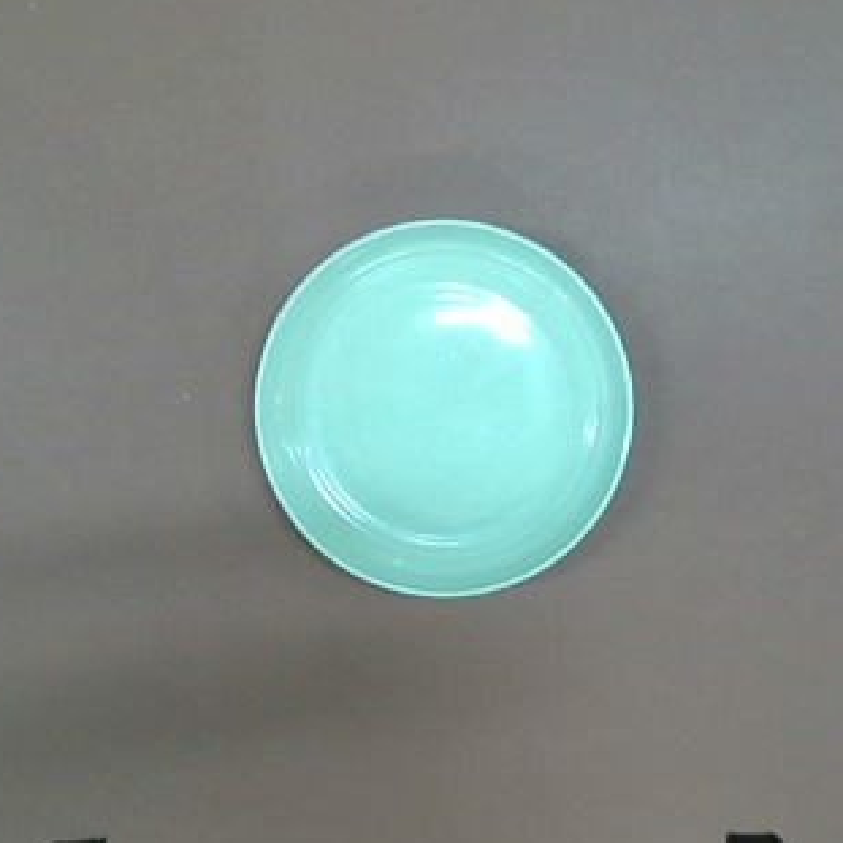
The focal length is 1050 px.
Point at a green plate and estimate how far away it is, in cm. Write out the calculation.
Pixel: (445, 405)
Edges: (253, 409), (635, 409)
Apparent span = 635 - 253 = 382 px
Real span ≈ 20.1 cm
Depth = focal length × real span / apparent span = 1050 × 20.1 / 382 = 55.2 cm
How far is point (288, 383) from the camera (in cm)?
56.0
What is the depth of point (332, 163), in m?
0.559
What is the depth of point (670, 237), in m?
0.561
